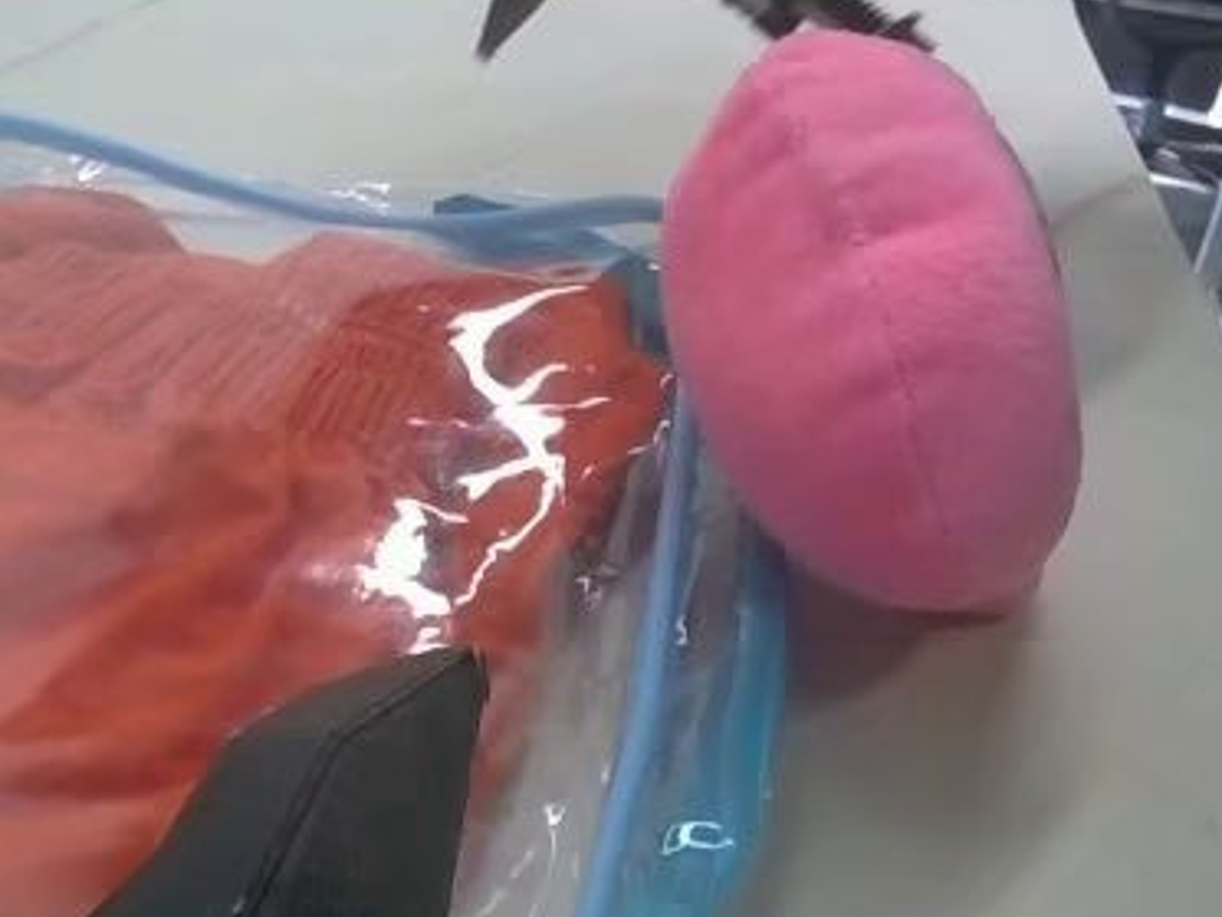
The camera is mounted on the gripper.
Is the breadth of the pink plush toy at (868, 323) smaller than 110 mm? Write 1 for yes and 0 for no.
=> 1
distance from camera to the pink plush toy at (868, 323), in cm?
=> 17.3 cm.
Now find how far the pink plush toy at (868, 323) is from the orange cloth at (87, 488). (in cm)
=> 11.2 cm.
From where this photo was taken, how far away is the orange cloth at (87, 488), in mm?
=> 181 mm.
